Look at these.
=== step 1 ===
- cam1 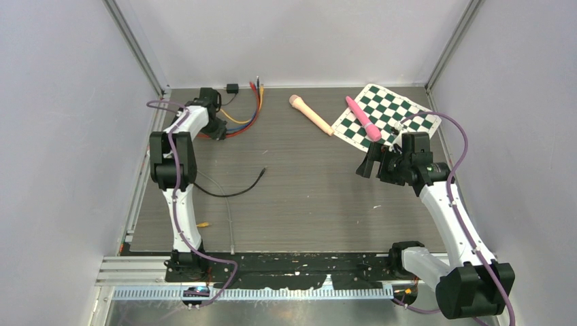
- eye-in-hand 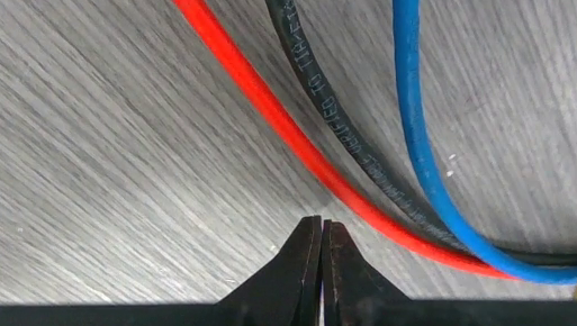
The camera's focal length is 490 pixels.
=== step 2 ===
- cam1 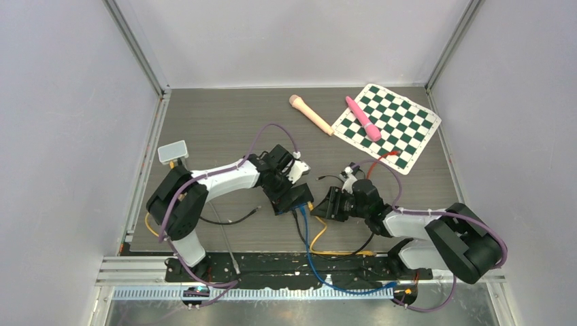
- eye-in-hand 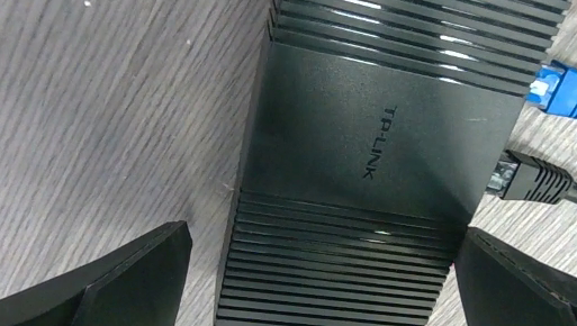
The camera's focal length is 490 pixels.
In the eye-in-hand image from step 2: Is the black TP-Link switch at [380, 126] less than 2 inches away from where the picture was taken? no
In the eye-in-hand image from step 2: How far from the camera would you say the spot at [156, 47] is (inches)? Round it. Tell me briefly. It's 5 inches away.
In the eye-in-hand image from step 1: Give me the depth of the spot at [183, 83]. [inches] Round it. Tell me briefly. About 5 inches.
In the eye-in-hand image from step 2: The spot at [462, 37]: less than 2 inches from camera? no
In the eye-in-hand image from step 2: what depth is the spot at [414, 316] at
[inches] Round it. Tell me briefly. Close to 6 inches.
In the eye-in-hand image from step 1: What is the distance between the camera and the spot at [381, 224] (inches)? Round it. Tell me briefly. About 6 inches.
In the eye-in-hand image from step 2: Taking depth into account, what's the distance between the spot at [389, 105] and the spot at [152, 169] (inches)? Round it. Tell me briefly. roughly 3 inches
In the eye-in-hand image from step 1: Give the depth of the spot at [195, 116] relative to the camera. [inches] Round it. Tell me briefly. 5 inches from the camera.
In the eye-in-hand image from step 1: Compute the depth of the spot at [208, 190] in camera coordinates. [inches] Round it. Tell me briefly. Close to 6 inches.
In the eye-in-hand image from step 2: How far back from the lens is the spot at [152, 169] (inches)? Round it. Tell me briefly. The spot at [152, 169] sits about 6 inches away.
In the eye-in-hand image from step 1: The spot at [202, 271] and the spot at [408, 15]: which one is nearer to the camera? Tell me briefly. The spot at [408, 15], by the look of it.
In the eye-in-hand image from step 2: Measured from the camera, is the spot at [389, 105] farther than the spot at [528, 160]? no
